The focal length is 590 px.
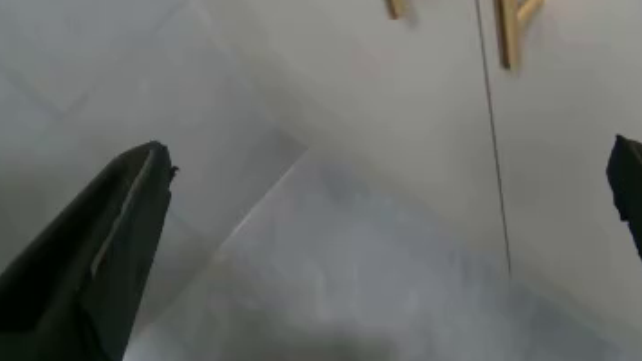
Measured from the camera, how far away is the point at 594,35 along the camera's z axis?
303 mm

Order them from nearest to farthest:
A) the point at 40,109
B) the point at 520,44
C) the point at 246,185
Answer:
the point at 520,44 → the point at 40,109 → the point at 246,185

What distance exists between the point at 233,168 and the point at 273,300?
8.80 inches

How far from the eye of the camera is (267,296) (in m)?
0.977

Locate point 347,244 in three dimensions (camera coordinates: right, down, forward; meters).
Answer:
(0.042, 0.102, 0.948)

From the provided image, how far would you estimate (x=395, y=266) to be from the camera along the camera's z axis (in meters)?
0.901

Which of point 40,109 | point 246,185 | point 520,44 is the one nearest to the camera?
point 520,44

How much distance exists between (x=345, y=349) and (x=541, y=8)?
26.58 inches

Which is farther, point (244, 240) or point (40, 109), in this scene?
point (244, 240)

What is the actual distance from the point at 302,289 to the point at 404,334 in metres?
0.186

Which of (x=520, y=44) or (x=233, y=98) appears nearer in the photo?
(x=520, y=44)

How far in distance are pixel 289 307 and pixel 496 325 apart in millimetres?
327

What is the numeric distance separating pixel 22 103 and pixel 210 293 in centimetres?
47.0

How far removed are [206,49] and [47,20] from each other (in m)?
0.210

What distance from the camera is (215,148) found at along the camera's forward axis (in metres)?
0.903

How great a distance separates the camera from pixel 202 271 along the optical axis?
3.408 ft

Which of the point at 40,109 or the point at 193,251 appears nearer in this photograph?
the point at 40,109

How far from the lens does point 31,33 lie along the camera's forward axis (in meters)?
0.647

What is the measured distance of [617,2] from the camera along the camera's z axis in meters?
0.274

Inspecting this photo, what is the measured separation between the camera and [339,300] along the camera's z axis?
91.8 centimetres

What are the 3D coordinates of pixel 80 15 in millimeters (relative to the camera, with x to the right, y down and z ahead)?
(-271, -186, 673)

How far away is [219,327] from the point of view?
995 millimetres

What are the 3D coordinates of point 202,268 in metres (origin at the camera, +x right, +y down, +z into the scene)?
(-0.203, 0.151, 1.031)
